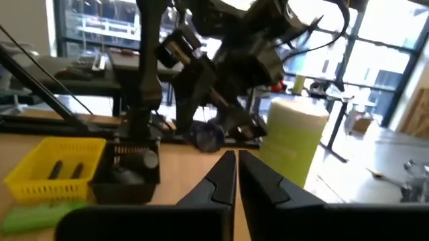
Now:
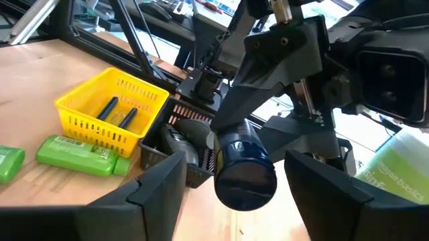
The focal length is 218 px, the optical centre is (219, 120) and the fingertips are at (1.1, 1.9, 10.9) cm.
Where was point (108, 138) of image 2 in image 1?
[62, 192]
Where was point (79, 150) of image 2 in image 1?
[39, 210]
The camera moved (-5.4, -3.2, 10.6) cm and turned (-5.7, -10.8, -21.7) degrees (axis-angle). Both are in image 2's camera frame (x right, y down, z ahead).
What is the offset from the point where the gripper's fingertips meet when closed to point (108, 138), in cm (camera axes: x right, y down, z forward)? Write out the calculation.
Same point in image 1: (62, 192)
Lens distortion: small
Without the rotation = (62, 192) rotated by (5.7, 10.8, 21.7) degrees = (109, 115)
Parallax in y = 115 - 138 = -23 px
Pixels from centre = 115 - 120 = -5 px
Depth = (focal length * move down - pixels from centre * move ahead) / parallax = (218 * (-3.2) - (-5) * 10.6) / (-23) = (-697.6 - (-53)) / (-23) = -644.6 / (-23) = 28.0 cm
Right of the camera: about -14.4 cm
Down from the camera: about 2.4 cm
Offset = (right, down, depth) - fingertips = (-14.4, 2.4, 28.0) - (1.1, 1.9, 10.9) = (-15.5, 0.5, 17.1) cm
Between the fingers? no
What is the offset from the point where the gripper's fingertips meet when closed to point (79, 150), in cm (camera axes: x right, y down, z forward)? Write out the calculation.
Same point in image 1: (39, 210)
Lens distortion: small
Without the rotation = (39, 210) rotated by (5.7, 10.8, 21.7) degrees = (88, 122)
Parallax in y = 122 - 150 = -28 px
Pixels from centre = 122 - 120 = 2 px
Depth = (focal length * move down - pixels from centre * move ahead) / parallax = (218 * (-3.2) - 2 * 10.6) / (-28) = (-697.6 - 21.2) / (-28) = -718.8 / (-28) = 25.7 cm
Right of the camera: about -16.7 cm
Down from the camera: about 3.6 cm
Offset = (right, down, depth) - fingertips = (-16.7, 3.6, 25.7) - (1.1, 1.9, 10.9) = (-17.8, 1.7, 14.8) cm
Between the fingers? no
